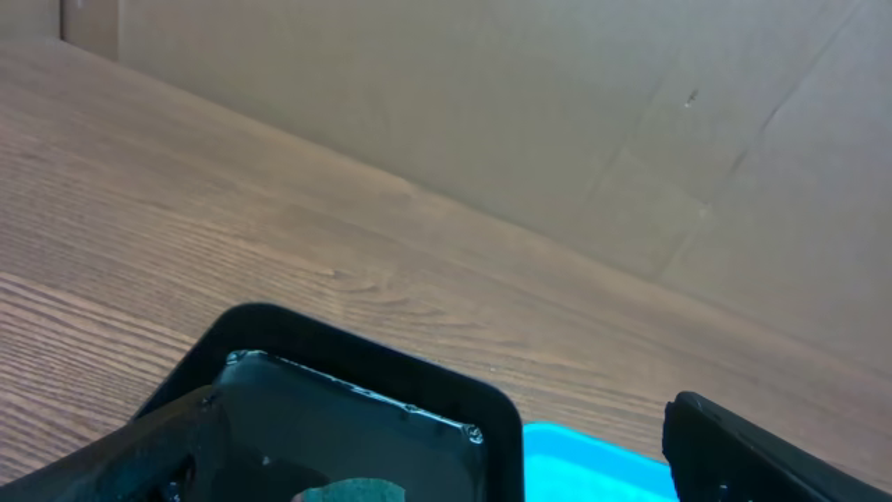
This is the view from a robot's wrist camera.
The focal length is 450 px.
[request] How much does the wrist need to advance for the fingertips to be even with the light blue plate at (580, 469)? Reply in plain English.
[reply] The along-axis distance from the fingertips to the light blue plate works out to 144 millimeters.
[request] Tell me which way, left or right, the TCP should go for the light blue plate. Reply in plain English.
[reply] In the photo, the light blue plate is found to the right of the gripper.
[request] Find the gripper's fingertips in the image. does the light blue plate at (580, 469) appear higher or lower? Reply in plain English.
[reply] The light blue plate at (580, 469) is lower in the image.
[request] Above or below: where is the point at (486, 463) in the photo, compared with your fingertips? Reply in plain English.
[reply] In the photo, the point at (486, 463) is below the fingertips.
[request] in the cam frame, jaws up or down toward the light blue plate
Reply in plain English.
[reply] In the gripper's camera frame, the direction toward the light blue plate is down.
